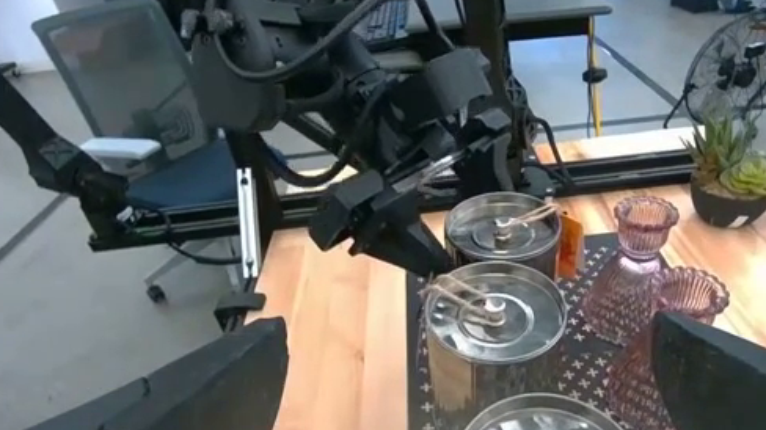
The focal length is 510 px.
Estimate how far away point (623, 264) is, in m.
0.347
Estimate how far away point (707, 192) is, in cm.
65.2
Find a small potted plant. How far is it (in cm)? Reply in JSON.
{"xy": [738, 181], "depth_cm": 63.5}
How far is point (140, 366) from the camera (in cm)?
171.8
